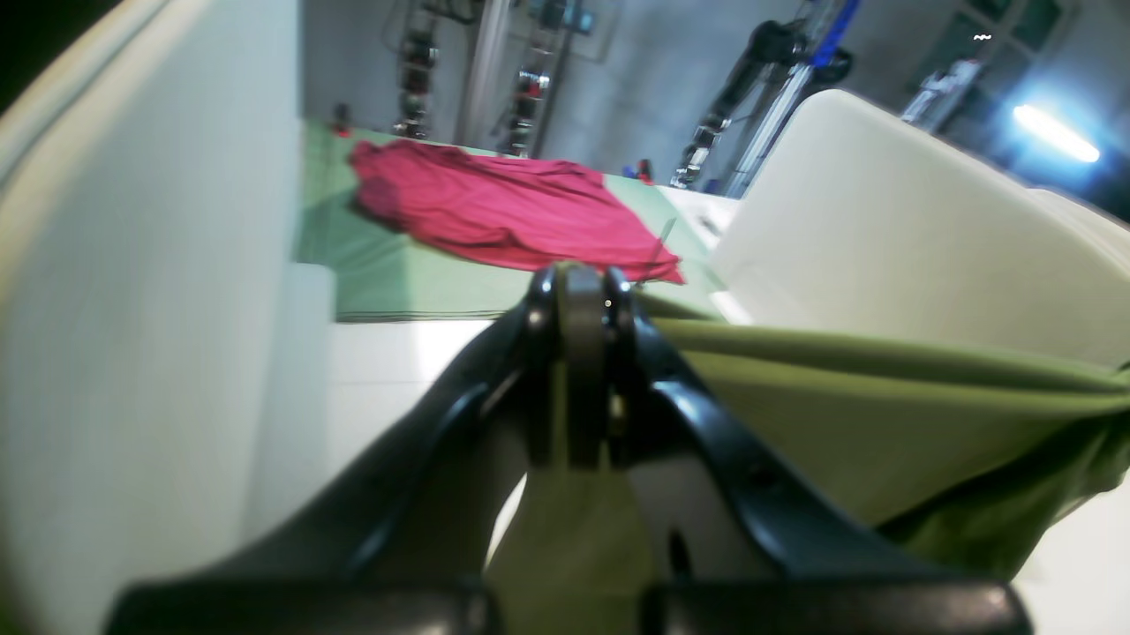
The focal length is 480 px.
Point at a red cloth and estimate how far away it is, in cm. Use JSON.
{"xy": [516, 212], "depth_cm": 106.6}
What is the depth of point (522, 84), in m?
1.367
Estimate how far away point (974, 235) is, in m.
0.707
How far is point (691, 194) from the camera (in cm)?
151.5
